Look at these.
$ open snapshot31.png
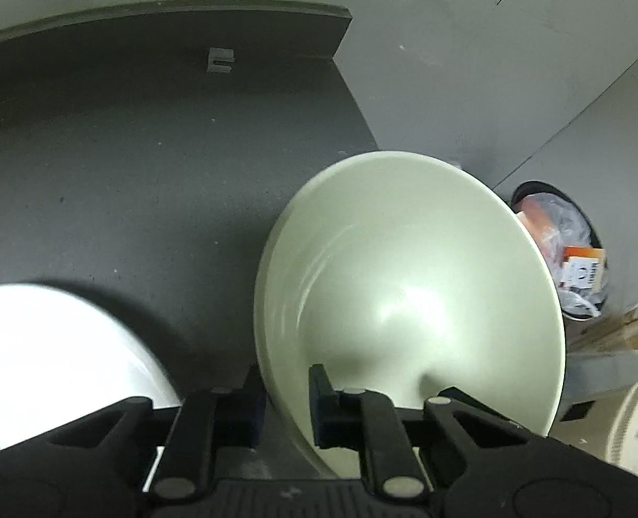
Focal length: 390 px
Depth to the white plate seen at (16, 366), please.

Looking through the camera, the white plate seen at (16, 366) is about 137mm away.

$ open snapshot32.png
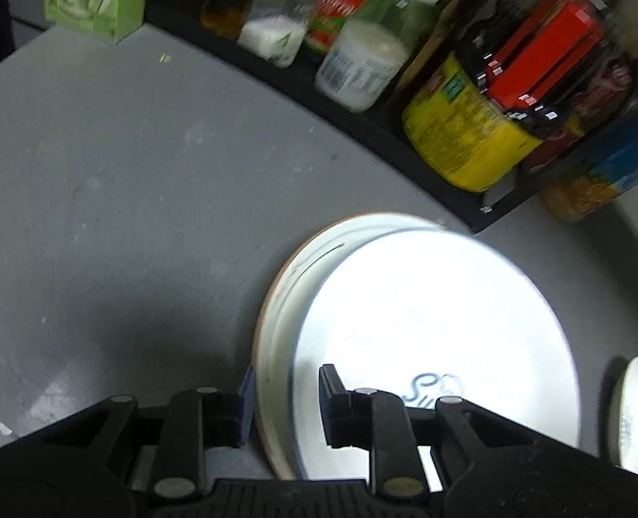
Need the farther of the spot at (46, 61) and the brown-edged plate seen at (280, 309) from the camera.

Measured from the camera, the farther of the spot at (46, 61) and the brown-edged plate seen at (280, 309) is the spot at (46, 61).

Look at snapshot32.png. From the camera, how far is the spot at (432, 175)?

The camera sees the spot at (432, 175) at a depth of 287mm.

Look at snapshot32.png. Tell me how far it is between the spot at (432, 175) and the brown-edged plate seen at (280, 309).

The actual distance between the spot at (432, 175) and the brown-edged plate seen at (280, 309) is close to 176mm.

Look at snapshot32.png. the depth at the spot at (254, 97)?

The spot at (254, 97) sits 275mm from the camera.

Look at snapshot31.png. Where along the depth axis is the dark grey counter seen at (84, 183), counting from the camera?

The depth of the dark grey counter seen at (84, 183) is 197mm.

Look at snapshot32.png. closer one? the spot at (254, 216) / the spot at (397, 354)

Of the two, the spot at (254, 216) and the spot at (397, 354), the one nearest the camera is the spot at (397, 354).

